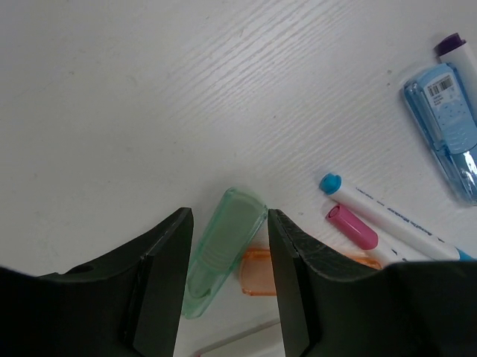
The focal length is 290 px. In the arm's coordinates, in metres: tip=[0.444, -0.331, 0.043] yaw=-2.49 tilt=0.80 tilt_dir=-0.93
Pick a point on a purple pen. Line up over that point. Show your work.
Purple pen: pixel (451, 46)
Going straight down, the gripper lands at: (229, 208)
Gap right in the picture ~ 0.120 m
Gap up in the picture ~ 0.088 m
Picture right, in the arm's axes = (cos(yaw), sin(yaw)) = (cos(-2.49), sin(-2.49)) = (-0.795, -0.606)
Picture up, in the arm's axes = (-sin(yaw), cos(yaw)) = (0.606, -0.795)
Move = gap right * picture right + gap up * picture up = 0.120 * (-0.795, -0.606) + 0.088 * (0.606, -0.795) = (-0.042, -0.143) m
Goal = tip + move = (0.444, -0.331) + (-0.042, -0.143) = (0.402, -0.474) m
Distance to move = sqrt((-0.042)**2 + (-0.143)**2) = 0.149 m
Lined up before the move (within 0.02 m)? 0.149 >= 0.02, so no
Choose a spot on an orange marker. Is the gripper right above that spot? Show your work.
Orange marker: pixel (257, 271)
Going straight down, the gripper lands at: (229, 208)
Gap right in the picture ~ 0.015 m
Gap up in the picture ~ -0.037 m
Picture right, in the arm's axes = (cos(yaw), sin(yaw)) = (cos(-2.49), sin(-2.49)) = (-0.795, -0.606)
Picture up, in the arm's axes = (-sin(yaw), cos(yaw)) = (0.606, -0.795)
Move = gap right * picture right + gap up * picture up = 0.015 * (-0.795, -0.606) + (-0.037) * (0.606, -0.795) = (-0.034, 0.020) m
Goal = tip + move = (0.444, -0.331) + (-0.034, 0.020) = (0.410, -0.311) m
Distance to move = sqrt((-0.034)**2 + 0.020**2) = 0.039 m
Lined up (within 0.02 m)? 0.039 >= 0.02, so no
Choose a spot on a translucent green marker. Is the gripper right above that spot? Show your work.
Translucent green marker: pixel (224, 249)
Going straight down, the gripper lands at: (229, 208)
Gap right in the picture ~ -0.004 m
Gap up in the picture ~ -0.025 m
Picture right, in the arm's axes = (cos(yaw), sin(yaw)) = (cos(-2.49), sin(-2.49)) = (-0.795, -0.606)
Picture up, in the arm's axes = (-sin(yaw), cos(yaw)) = (0.606, -0.795)
Move = gap right * picture right + gap up * picture up = -0.004 * (-0.795, -0.606) + (-0.025) * (0.606, -0.795) = (-0.012, 0.022) m
Goal = tip + move = (0.444, -0.331) + (-0.012, 0.022) = (0.432, -0.309) m
Distance to move = sqrt((-0.012)**2 + 0.022**2) = 0.025 m
Lined up (within 0.02 m)? 0.025 >= 0.02, so no
